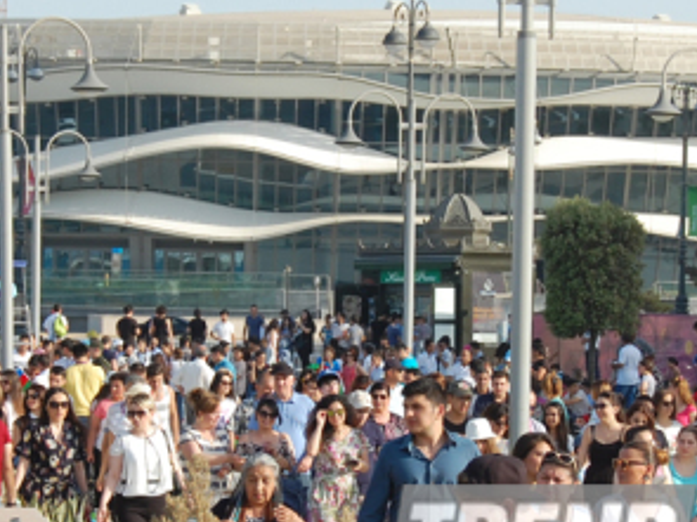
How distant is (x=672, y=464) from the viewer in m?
11.7

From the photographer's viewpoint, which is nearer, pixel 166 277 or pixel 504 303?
pixel 504 303

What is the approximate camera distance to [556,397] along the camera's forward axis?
18695mm

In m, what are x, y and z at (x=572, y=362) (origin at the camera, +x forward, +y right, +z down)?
(49.54, 5.91, 2.68)

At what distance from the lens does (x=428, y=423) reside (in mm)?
9009

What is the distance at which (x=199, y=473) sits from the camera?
7.19 meters

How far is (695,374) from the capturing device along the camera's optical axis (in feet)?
119

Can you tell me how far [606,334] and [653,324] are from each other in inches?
71.6

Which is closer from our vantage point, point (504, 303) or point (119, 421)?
point (119, 421)

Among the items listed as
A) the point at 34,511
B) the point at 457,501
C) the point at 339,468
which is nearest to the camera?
the point at 457,501

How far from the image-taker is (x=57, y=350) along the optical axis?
20598mm

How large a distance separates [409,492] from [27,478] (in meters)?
6.22

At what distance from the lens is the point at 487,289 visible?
2845cm

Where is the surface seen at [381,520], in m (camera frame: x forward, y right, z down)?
(9.03, 0.16, 1.25)

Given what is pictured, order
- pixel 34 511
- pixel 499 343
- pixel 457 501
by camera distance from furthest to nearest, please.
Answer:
pixel 499 343 > pixel 34 511 > pixel 457 501

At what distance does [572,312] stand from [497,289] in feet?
66.6

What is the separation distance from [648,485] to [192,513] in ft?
6.56

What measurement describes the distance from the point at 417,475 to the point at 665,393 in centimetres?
681

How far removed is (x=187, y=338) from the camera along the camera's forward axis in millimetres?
33917

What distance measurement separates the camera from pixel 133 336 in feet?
96.4

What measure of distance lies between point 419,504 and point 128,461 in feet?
15.6

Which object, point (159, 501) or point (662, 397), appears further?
point (662, 397)

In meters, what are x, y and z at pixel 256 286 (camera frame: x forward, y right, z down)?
(58.22, -2.86, 0.81)
